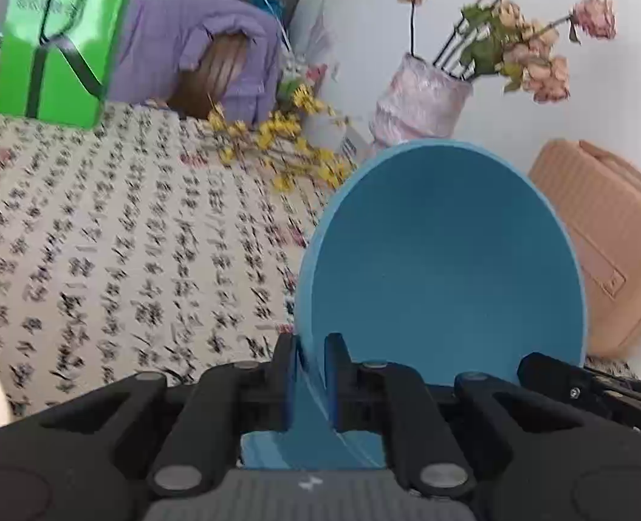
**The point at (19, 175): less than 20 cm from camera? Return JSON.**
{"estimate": false}

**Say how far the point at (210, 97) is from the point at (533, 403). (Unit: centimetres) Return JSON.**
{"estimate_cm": 127.0}

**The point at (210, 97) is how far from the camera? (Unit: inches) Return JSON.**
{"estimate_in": 47.3}

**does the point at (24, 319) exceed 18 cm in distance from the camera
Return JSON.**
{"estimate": true}

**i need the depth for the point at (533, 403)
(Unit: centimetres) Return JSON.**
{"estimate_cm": 8.2}

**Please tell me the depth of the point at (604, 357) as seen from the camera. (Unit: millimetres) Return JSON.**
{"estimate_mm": 566}

